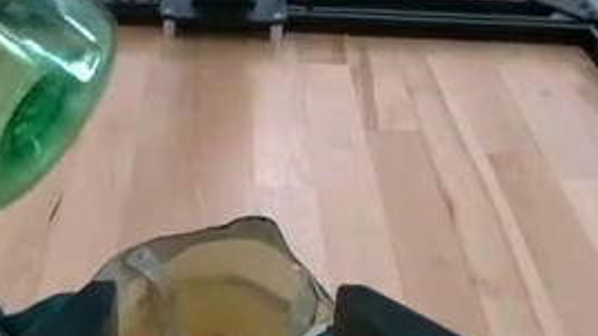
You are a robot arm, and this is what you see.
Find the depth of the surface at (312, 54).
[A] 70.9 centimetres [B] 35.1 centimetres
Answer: A
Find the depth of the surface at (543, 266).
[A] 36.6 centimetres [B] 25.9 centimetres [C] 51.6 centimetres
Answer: C
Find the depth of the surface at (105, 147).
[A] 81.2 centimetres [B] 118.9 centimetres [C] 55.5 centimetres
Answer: C
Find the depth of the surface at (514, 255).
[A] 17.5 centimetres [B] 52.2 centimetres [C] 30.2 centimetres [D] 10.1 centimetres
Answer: B
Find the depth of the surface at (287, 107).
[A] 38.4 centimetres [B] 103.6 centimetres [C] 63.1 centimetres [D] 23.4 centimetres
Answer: C
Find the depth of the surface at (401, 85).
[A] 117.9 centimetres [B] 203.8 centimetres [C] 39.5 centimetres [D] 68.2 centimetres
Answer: D
